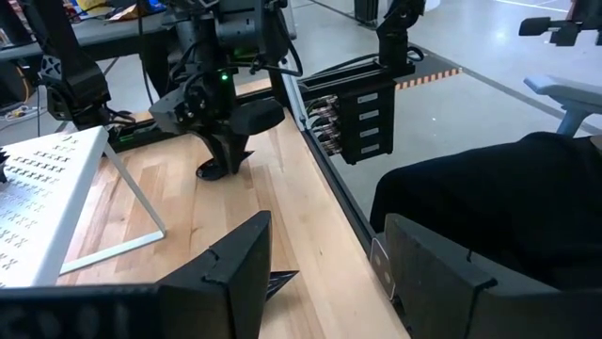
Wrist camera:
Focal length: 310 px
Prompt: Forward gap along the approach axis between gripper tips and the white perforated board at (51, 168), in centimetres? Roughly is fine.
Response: 14 centimeters

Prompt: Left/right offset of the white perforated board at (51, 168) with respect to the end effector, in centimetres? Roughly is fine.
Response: 22 centimeters to the left

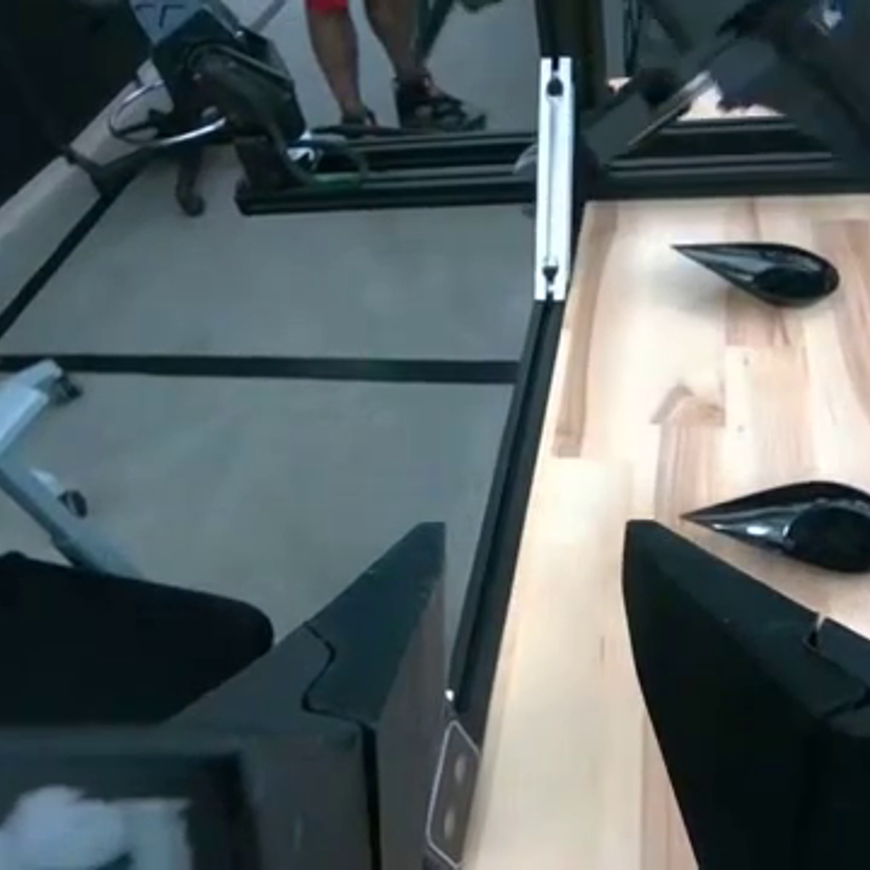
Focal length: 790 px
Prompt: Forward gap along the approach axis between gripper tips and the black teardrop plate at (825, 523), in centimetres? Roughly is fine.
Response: 21 centimeters

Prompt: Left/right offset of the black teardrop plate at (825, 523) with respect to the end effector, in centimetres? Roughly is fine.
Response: 14 centimeters to the right

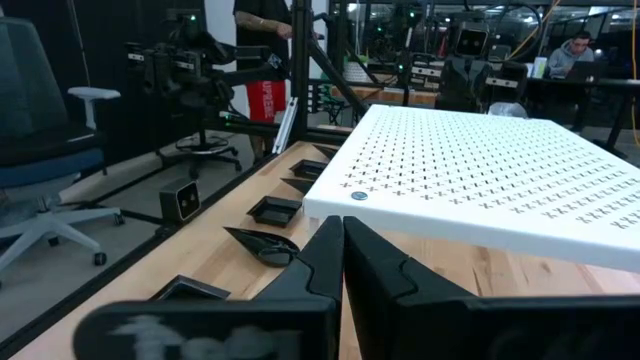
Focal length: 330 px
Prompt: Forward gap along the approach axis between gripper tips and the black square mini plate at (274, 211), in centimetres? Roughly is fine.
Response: 32 centimeters

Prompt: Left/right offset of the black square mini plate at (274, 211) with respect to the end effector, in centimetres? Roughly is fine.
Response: 7 centimeters to the left

